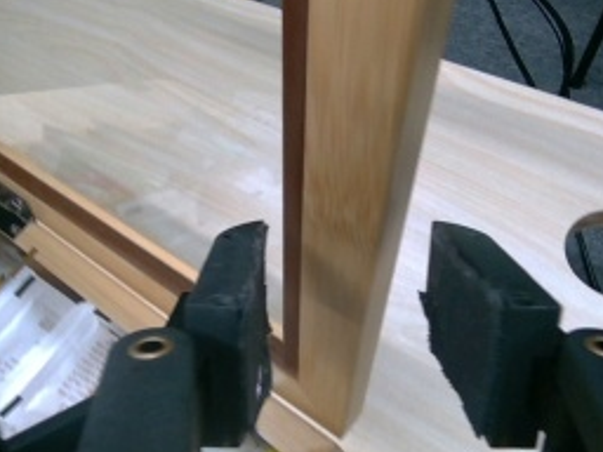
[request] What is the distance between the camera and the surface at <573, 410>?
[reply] 2.4 in
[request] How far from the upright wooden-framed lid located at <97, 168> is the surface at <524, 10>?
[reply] 47.9 in
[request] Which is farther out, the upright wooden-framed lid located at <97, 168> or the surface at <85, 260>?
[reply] The upright wooden-framed lid located at <97, 168>
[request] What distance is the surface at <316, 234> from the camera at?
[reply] 3.5 in
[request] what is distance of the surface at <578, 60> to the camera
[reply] 44.5 in
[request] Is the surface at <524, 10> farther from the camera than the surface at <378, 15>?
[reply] Yes
